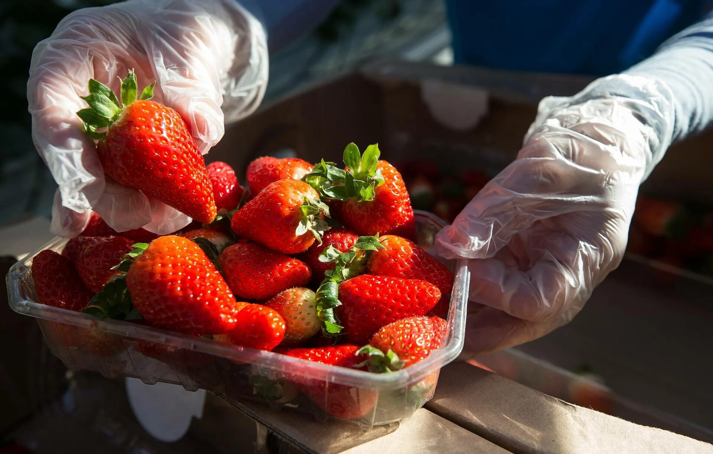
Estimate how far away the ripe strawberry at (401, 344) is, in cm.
30.4
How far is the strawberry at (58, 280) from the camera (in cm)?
33.9
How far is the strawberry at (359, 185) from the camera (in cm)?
35.7
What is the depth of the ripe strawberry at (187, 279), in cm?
30.3
